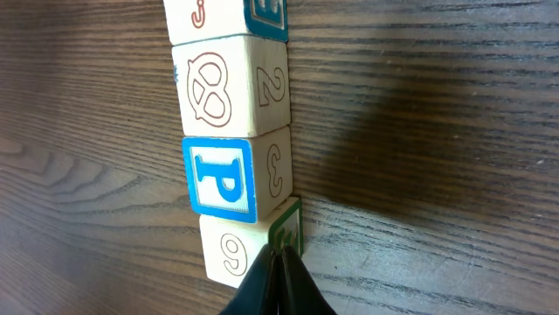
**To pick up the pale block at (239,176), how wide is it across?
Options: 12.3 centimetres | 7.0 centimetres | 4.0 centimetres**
4.0 centimetres

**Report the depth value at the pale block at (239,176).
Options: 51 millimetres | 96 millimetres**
96 millimetres

